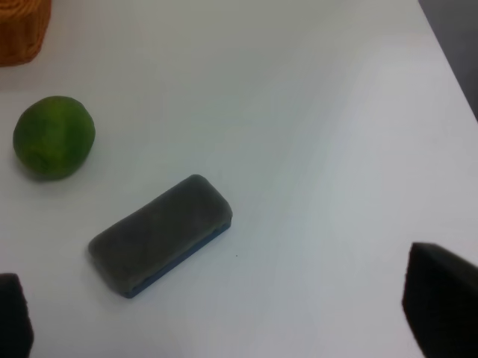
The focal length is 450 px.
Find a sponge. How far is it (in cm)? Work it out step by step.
Location: (158, 233)
Edges: (100, 276), (219, 193)
Span in pixels = √((219 - 100)² + (276 - 193)²) = 145 px
True span ≈ 9.4 cm
Depth = focal length × true span / span in pixels = 450 × 9.4 / 145 = 29.2 cm
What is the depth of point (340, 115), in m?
0.391
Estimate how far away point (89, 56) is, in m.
0.408
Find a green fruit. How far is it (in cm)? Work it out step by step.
Location: (54, 136)
Edges: (20, 162), (88, 113)
Span in pixels = √((88 - 20)² + (162 - 113)²) = 84 px
True span ≈ 5.6 cm
Depth = focal length × true span / span in pixels = 450 × 5.6 / 84 = 30.0 cm
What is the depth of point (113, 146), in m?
0.353
